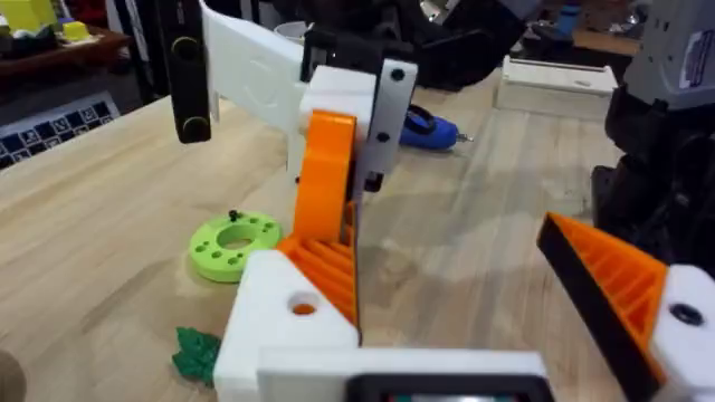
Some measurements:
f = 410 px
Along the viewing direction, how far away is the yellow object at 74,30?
1355 millimetres.
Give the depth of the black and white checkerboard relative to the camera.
1326 millimetres.
